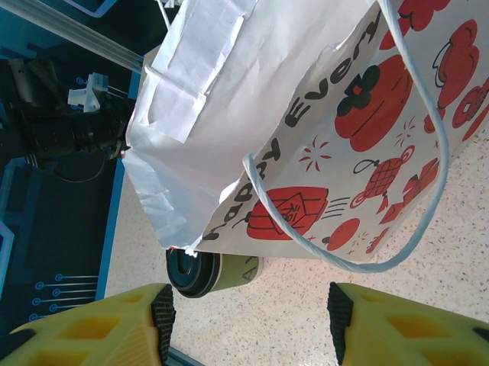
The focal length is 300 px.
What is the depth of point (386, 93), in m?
0.17
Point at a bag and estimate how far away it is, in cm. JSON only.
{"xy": [355, 150], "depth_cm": 18.8}
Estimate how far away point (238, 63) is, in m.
0.24
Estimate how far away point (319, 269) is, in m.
0.38
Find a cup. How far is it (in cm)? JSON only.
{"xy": [209, 272], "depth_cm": 35.0}
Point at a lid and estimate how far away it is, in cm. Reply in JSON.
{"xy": [192, 274], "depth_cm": 35.5}
